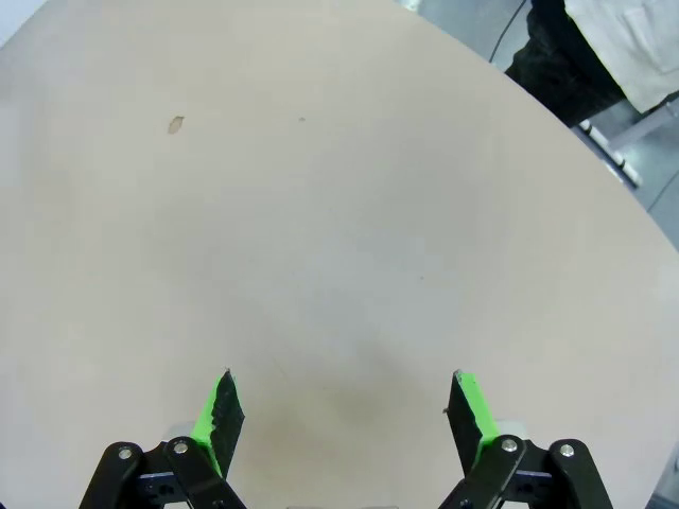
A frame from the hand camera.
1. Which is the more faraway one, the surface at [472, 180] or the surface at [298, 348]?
surface at [472, 180]
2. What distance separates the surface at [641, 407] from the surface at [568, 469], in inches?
12.7
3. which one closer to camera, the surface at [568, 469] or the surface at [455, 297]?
surface at [568, 469]
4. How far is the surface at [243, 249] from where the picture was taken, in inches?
9.8
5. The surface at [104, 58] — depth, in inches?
10.2
